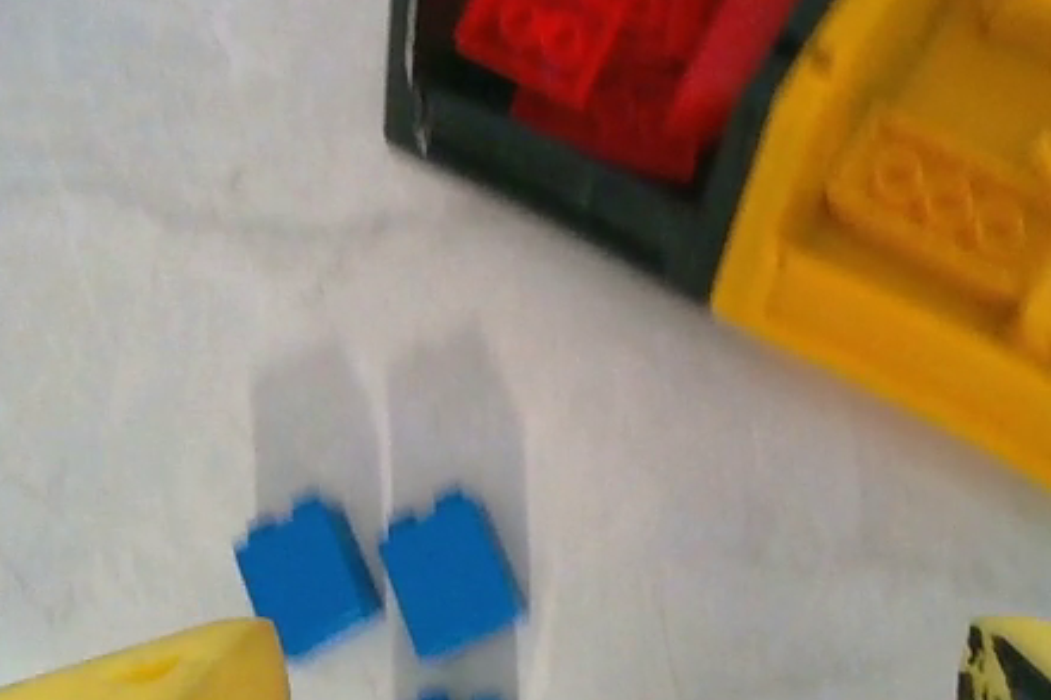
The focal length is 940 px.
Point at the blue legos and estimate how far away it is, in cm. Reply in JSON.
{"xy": [451, 575], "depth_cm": 27.0}
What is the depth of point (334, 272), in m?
0.326
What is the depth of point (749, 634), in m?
0.266
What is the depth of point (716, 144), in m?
0.287
